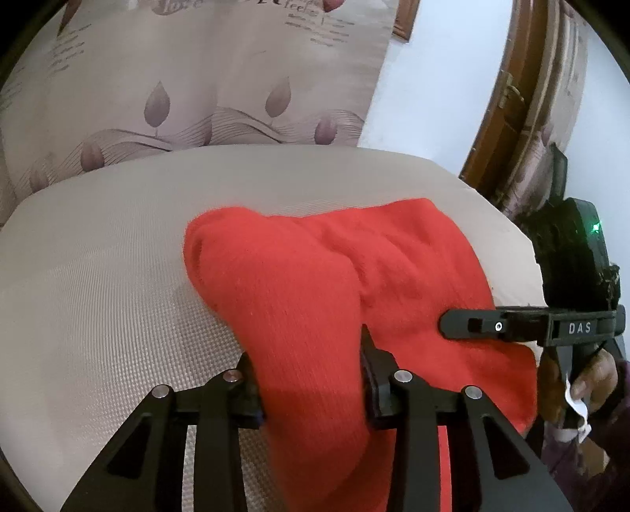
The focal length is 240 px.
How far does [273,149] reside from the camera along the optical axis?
43.0cm

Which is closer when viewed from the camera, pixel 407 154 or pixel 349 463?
pixel 349 463

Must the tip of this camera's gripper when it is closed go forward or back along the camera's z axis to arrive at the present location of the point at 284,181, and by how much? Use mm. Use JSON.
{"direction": "forward", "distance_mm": 212}

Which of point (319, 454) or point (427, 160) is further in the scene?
point (427, 160)

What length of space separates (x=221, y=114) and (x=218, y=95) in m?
0.039

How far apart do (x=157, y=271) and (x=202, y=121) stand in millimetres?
335

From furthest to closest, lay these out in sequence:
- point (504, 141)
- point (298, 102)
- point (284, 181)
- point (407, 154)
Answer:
point (504, 141) → point (407, 154) → point (298, 102) → point (284, 181)

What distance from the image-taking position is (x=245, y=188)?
31.1 centimetres

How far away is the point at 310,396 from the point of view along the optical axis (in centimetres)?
6.9

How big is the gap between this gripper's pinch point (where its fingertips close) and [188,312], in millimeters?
107

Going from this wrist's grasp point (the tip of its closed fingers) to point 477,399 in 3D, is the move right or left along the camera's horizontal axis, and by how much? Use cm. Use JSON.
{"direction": "right", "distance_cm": 5.4}

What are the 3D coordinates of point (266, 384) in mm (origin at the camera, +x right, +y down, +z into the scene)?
(-16, 40, 73)

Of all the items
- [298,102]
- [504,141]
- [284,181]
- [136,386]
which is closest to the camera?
[136,386]

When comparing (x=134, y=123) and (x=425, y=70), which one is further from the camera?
(x=425, y=70)

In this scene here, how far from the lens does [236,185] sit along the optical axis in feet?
1.022

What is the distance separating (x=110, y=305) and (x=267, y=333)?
0.174 m

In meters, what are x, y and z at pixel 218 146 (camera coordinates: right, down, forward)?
(-0.189, -0.232, 0.403)

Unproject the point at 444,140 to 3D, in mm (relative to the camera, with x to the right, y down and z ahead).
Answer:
(435, -422, 652)

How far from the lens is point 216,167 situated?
0.341 metres

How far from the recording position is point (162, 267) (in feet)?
0.626

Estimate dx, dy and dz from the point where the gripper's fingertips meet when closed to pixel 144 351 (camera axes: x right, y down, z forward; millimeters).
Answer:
(-124, 28, 5)

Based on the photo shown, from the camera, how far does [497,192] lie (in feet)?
3.094

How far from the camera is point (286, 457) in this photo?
6.9 centimetres

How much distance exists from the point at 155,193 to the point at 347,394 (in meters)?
0.331

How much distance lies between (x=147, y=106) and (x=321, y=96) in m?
0.350

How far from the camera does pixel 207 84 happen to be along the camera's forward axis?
12.27 inches

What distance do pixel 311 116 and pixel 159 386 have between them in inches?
21.04
